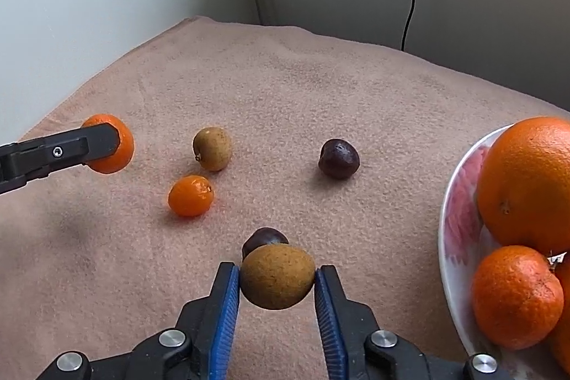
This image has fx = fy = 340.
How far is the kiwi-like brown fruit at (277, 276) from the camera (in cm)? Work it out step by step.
Real size ≈ 2.4 cm
Endpoints: (277, 243), (277, 309)
Apparent size = 309 - 243 = 66 px
Distance from the camera = focal length * real size / apparent size = 340 * 2.4 / 66 = 12.4 cm
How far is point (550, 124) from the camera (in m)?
0.107
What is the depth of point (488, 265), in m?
0.106
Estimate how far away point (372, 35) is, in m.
0.425
